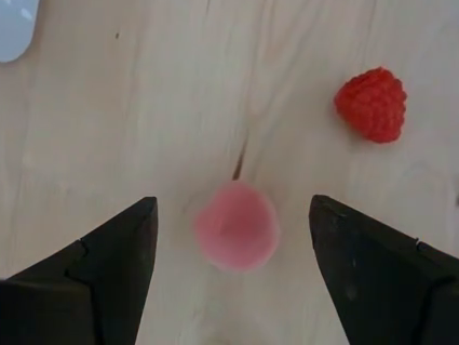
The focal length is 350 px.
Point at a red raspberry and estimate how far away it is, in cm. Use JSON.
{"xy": [372, 105], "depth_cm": 12.4}
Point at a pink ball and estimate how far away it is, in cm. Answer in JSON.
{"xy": [237, 225], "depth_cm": 12.8}
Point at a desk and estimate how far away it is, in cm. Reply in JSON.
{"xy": [170, 85], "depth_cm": 14.9}
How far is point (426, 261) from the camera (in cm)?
6.4
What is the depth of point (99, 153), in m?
0.153
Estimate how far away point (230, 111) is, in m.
0.145
